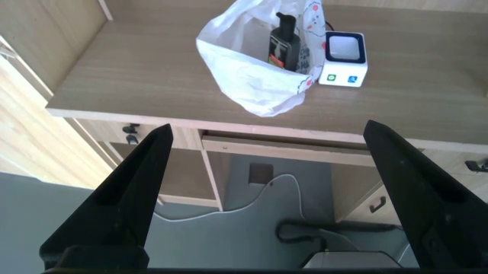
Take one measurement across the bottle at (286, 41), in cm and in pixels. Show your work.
True size ~ 6.4 cm
Edges: (270, 39), (300, 43)
Size in pixels = sqrt((300 - 270)**2 + (43 - 39)**2) = 30 px
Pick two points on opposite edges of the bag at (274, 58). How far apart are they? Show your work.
True size ~ 24.1 cm
Edges: (203, 58), (324, 58)
Size in pixels = 324 - 203 = 121 px
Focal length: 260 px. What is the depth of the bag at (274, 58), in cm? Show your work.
Distance from the camera = focal length * true size / size in pixels = 260 * 24.1 / 121 = 51.8 cm
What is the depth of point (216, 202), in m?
1.052
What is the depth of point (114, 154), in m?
0.752
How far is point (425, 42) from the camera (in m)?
0.667
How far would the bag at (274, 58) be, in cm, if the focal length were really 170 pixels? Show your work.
Distance from the camera = focal length * true size / size in pixels = 170 * 24.1 / 121 = 33.9 cm
